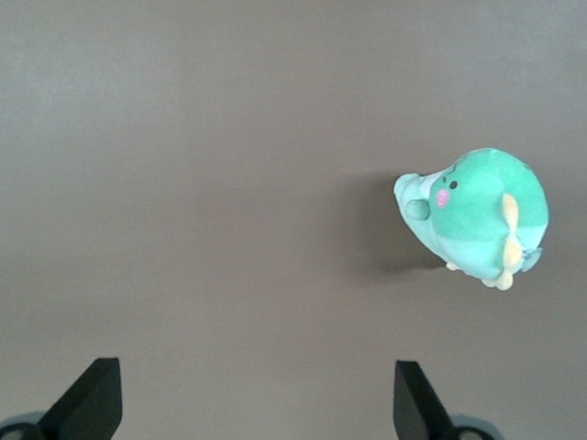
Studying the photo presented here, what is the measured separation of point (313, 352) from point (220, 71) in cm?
37.9

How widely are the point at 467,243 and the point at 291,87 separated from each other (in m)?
0.274

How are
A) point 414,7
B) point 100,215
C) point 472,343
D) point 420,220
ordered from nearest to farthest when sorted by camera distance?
point 420,220, point 414,7, point 100,215, point 472,343

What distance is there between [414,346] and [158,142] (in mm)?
424

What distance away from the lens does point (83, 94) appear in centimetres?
55.2

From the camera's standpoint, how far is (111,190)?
0.577 m

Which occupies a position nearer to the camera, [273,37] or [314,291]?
[273,37]

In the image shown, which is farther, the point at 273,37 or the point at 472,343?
the point at 472,343

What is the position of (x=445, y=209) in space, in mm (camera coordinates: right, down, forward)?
(141, -10, 432)

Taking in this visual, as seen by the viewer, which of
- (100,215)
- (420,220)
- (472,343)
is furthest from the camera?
(472,343)

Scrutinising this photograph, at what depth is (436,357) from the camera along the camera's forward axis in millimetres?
629

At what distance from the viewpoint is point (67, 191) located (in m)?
0.576

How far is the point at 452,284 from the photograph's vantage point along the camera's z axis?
1.993 feet

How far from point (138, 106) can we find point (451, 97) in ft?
1.242

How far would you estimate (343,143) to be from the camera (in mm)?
568

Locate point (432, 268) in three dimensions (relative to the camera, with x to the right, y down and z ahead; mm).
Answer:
(179, 63, 603)

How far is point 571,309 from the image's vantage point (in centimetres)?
61.7

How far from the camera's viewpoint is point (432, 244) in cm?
53.0

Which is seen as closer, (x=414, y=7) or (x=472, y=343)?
(x=414, y=7)

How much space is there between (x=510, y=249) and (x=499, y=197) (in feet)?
0.153

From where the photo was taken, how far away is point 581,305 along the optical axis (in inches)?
24.23

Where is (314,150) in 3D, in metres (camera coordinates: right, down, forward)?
(0.026, -0.085, 0.570)

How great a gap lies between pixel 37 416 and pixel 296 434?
0.354 metres
